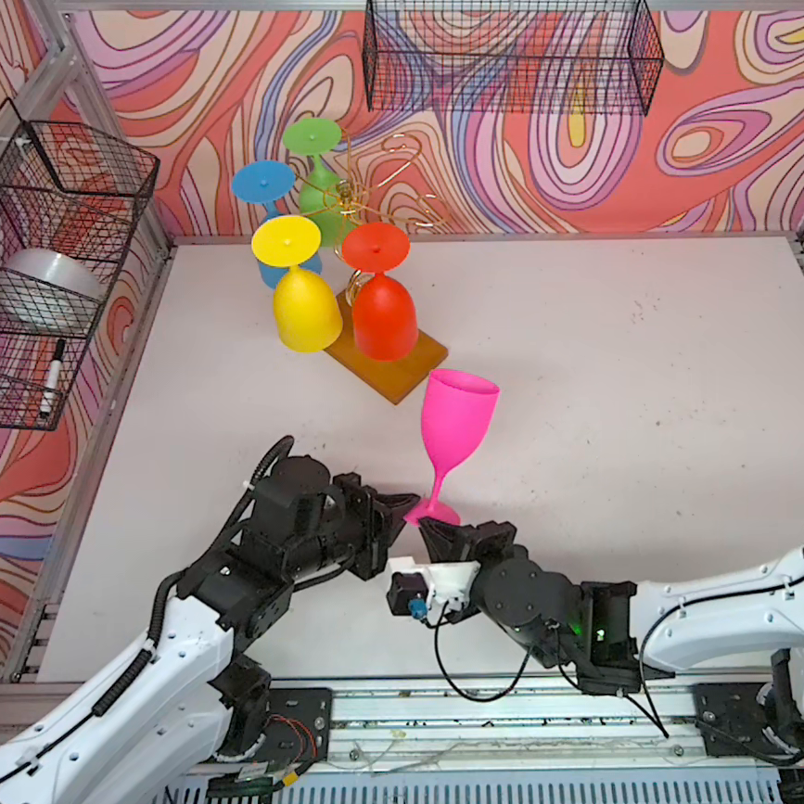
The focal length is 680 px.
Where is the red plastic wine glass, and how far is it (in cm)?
(384, 325), 84.6 cm
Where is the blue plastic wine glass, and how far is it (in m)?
(265, 183), 0.824 m
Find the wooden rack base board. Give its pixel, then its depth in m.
(397, 379), 1.027 m
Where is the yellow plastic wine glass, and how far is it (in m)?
(308, 315), 0.828 m
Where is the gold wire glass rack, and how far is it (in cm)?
(348, 203), 83.8 cm
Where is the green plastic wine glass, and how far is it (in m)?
(321, 197), 0.838 m
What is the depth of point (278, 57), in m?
1.01
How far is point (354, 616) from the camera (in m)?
0.82
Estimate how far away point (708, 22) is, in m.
0.99
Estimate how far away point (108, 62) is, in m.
1.00
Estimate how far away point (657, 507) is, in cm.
92.1
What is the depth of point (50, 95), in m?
0.88
